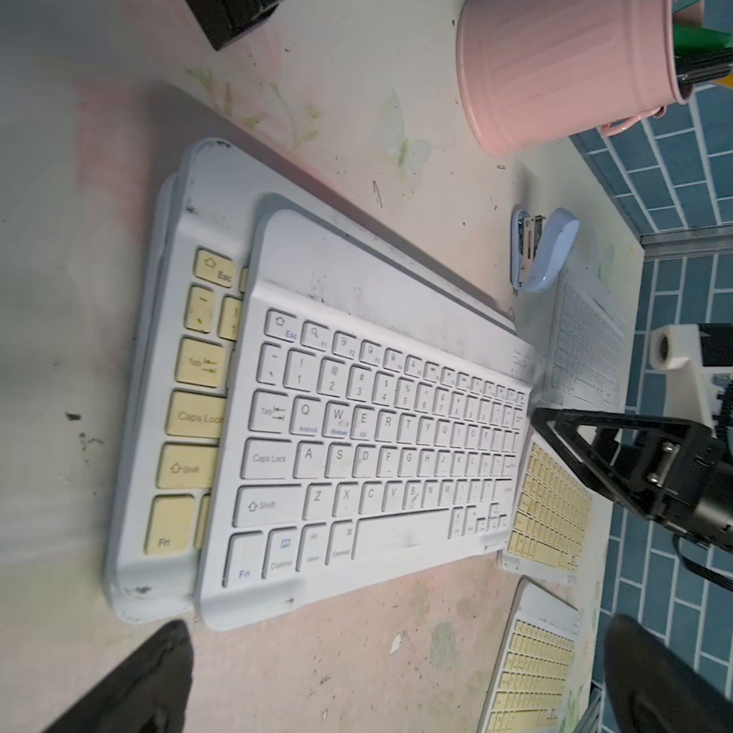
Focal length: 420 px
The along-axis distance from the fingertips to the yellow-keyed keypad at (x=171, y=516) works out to 0.042m.
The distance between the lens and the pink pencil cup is 0.225m.
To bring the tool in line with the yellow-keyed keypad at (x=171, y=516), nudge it left.
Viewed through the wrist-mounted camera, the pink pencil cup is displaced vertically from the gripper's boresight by 0.136m up.
